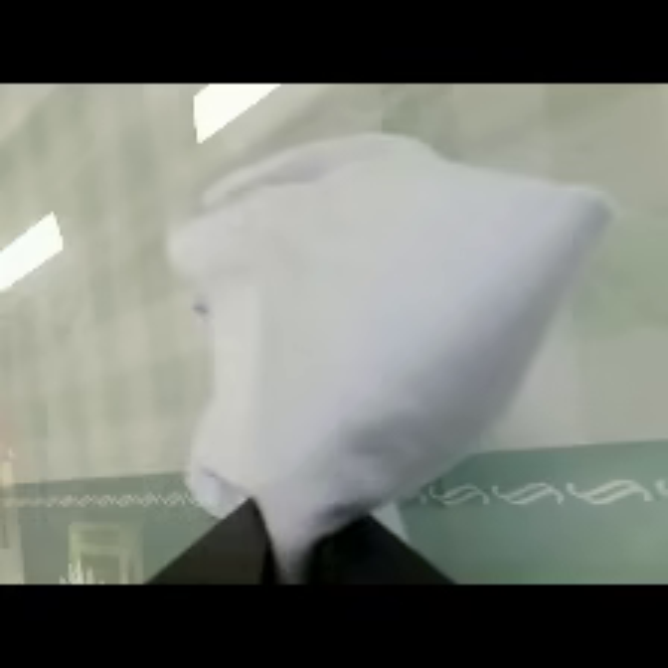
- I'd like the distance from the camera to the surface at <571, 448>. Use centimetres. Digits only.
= 27.6
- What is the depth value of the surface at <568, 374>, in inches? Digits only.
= 10.8
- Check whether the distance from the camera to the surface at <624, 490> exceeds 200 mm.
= yes
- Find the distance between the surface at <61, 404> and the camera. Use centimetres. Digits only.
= 61.1
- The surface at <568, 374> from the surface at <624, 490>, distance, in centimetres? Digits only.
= 4.9
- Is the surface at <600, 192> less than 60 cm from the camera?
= yes
